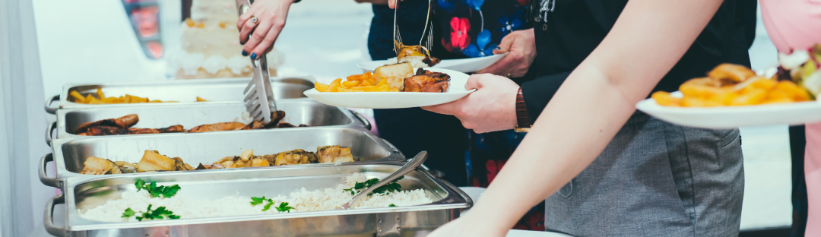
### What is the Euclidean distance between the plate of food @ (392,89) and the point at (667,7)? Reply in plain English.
It's about 0.43 m.

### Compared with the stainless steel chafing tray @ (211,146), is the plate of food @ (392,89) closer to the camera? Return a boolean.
True

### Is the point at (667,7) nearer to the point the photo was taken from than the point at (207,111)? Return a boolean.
True

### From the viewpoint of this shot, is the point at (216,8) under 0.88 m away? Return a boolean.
False

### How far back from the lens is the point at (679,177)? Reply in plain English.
Approximately 0.95 m.

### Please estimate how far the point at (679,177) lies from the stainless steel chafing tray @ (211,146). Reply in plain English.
Estimated: 0.83 m.

